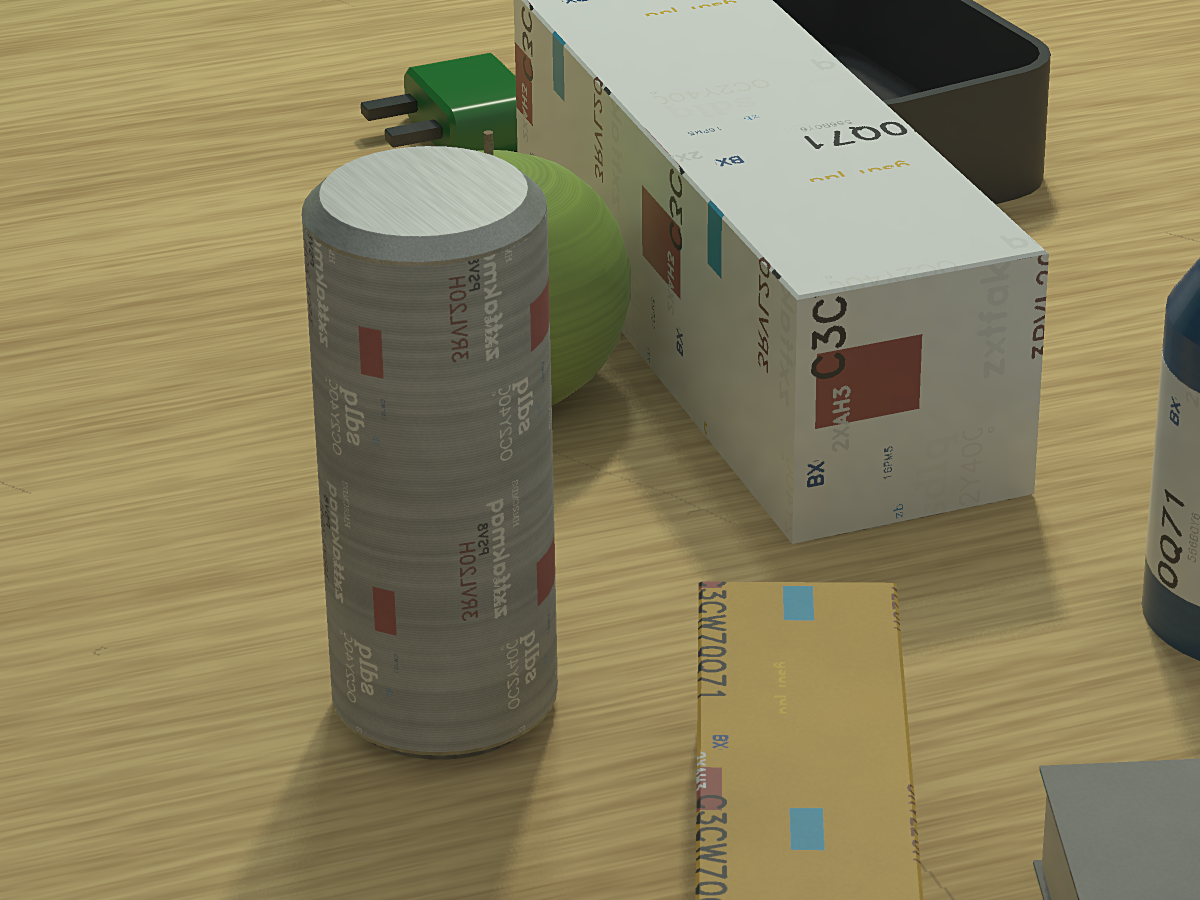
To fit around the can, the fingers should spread 5.2 cm.
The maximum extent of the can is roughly 14.0 cm.
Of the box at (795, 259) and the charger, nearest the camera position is the box.
